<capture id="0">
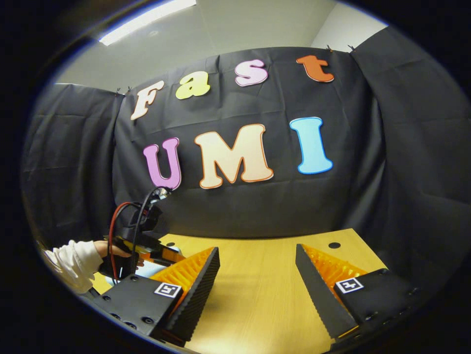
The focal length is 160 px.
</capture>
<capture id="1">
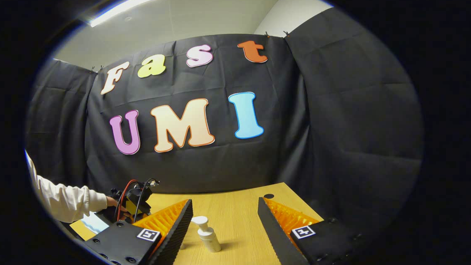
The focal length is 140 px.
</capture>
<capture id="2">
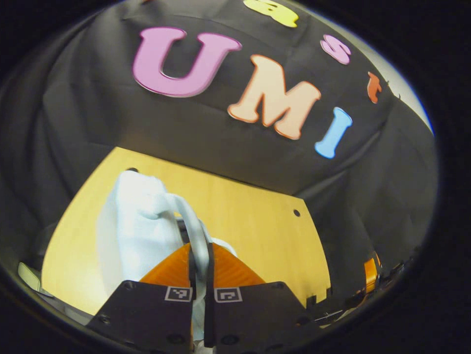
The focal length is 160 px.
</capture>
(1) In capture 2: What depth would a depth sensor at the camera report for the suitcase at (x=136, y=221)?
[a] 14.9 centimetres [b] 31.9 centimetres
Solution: [a] 14.9 centimetres
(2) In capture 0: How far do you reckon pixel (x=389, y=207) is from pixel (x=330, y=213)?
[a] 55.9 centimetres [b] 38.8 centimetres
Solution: [b] 38.8 centimetres
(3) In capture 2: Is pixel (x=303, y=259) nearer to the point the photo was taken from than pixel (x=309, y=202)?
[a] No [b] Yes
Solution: [b] Yes
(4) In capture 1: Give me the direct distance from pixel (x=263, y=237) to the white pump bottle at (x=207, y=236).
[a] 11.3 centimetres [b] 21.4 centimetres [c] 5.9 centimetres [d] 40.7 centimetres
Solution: [b] 21.4 centimetres
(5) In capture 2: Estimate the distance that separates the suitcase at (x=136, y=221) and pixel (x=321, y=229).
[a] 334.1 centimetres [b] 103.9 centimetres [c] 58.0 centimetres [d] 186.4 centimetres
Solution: [b] 103.9 centimetres
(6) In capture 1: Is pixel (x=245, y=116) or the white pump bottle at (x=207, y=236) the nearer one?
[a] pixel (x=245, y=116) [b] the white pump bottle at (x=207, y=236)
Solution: [b] the white pump bottle at (x=207, y=236)
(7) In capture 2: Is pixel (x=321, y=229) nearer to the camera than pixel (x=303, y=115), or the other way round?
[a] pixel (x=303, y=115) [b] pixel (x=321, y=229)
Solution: [a] pixel (x=303, y=115)
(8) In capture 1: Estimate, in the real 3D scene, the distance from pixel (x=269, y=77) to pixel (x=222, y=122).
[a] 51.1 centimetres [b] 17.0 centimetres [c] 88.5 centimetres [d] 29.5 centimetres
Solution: [a] 51.1 centimetres
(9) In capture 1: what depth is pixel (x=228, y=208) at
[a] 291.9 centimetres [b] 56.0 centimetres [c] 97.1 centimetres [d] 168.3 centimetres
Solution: [b] 56.0 centimetres
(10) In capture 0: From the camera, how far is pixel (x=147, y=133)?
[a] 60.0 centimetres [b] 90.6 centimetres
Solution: [b] 90.6 centimetres
